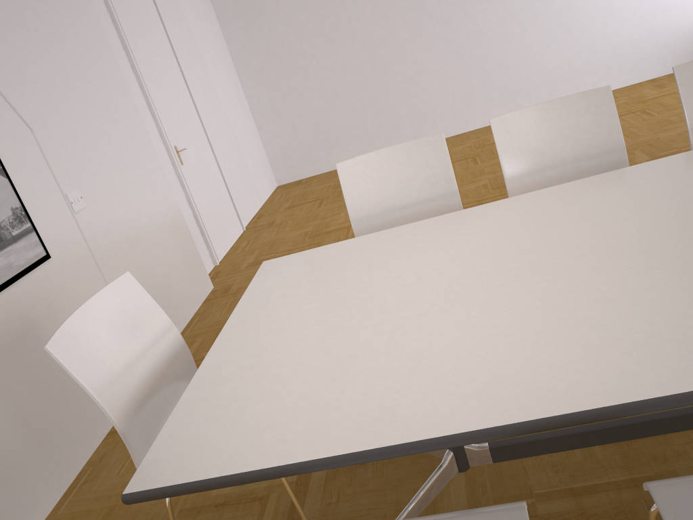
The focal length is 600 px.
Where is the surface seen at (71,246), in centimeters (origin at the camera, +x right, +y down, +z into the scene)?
(-139, -1, 304)

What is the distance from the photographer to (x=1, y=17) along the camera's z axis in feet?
9.69

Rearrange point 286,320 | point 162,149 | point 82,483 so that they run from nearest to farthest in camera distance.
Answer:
point 286,320 < point 82,483 < point 162,149

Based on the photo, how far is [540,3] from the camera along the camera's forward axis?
6213mm

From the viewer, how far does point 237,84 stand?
266 inches

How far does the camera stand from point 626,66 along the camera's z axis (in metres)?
6.35

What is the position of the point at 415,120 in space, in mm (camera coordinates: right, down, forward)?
(784, -1438, 6785)

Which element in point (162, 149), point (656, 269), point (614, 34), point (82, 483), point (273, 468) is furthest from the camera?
point (614, 34)

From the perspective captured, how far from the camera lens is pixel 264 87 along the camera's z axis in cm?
684

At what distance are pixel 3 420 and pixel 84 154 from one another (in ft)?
5.07

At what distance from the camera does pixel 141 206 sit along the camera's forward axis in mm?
3780

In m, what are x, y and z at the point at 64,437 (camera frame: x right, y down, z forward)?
(-1.25, 0.85, 2.67)

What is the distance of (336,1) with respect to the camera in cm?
642

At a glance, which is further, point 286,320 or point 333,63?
point 333,63

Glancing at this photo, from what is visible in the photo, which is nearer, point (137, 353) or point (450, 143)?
point (137, 353)

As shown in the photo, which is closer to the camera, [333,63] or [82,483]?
[82,483]

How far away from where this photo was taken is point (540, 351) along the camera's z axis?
121 cm

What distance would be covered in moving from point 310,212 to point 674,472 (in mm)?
4235

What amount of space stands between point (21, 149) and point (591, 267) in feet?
8.58

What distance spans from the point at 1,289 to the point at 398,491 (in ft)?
5.97

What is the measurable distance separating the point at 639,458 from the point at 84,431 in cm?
234

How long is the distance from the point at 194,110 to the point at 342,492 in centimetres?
409

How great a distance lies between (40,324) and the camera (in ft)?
8.85
